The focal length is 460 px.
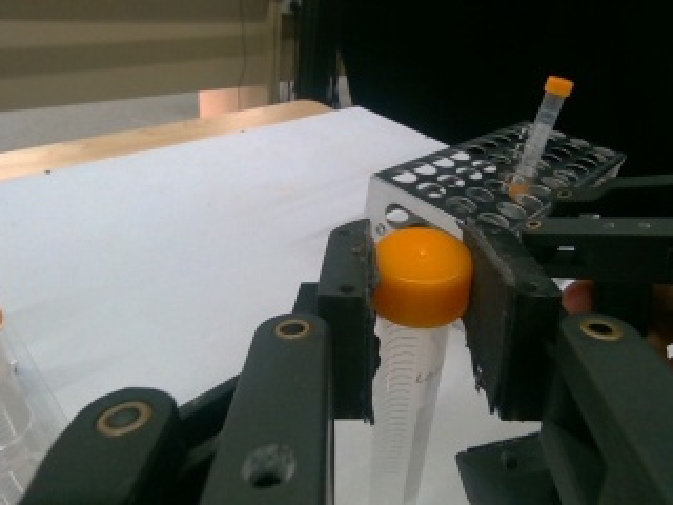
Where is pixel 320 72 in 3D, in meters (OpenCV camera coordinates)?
(-0.050, -0.605, 1.543)

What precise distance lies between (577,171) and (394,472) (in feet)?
1.037

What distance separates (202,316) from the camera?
0.289 meters

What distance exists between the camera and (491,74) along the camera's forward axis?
108.8 cm

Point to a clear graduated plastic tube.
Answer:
(402, 388)

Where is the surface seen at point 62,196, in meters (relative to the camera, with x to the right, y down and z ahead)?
(-0.219, -0.045, 0.382)

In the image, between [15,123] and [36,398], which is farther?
[15,123]

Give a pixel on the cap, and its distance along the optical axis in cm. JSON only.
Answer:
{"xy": [423, 276], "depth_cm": 8.8}

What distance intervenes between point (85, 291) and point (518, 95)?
103.3 centimetres

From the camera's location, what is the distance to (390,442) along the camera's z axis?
0.121 metres

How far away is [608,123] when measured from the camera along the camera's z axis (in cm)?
90.7

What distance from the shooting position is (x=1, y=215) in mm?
352

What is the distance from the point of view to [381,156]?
0.517 meters

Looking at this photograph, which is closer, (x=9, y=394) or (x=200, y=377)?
(x=9, y=394)

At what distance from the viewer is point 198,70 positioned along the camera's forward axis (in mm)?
1623

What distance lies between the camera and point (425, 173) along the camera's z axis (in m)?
0.322

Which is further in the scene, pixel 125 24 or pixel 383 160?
pixel 125 24

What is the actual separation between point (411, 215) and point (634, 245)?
172 mm

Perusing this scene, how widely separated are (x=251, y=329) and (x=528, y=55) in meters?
0.993
